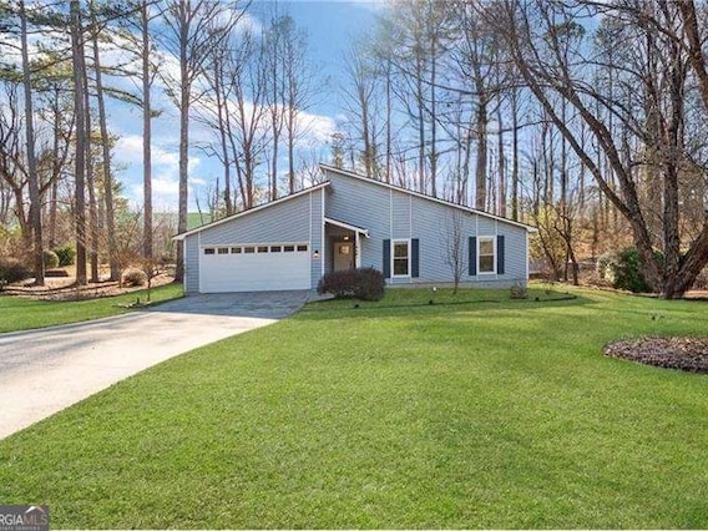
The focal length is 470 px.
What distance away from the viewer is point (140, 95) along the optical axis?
22959mm

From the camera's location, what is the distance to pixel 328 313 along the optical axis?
11.3 m

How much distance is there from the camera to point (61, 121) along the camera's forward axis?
90.1 feet

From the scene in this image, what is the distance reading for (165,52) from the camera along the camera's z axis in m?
22.6

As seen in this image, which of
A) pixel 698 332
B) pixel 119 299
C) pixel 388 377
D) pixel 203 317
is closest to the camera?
pixel 388 377

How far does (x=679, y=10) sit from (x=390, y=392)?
5608 millimetres

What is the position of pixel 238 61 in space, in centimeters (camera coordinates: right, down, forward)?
(-672, -1192, 2758)

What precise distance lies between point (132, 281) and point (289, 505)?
19.7 metres

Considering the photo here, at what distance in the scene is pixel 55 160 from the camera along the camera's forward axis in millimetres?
28316

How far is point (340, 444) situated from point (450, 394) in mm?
1503

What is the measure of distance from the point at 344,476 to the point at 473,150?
82.3 ft

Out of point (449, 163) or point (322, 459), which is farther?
point (449, 163)

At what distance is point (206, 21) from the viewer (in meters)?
23.1

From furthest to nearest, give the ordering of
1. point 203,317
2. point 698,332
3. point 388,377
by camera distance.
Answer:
point 203,317
point 698,332
point 388,377

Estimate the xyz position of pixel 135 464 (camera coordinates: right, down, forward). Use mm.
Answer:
(-1499, 1366, 3264)

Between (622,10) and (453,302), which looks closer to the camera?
(622,10)

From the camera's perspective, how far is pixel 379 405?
4326 mm

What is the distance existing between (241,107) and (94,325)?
2155 cm

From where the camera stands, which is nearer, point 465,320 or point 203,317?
point 465,320

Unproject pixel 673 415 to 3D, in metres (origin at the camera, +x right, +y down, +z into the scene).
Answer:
(2.78, 1.31, 3.97)

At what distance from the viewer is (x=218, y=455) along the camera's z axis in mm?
3352

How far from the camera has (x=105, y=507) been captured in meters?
2.75

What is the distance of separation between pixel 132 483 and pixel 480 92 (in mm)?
6495
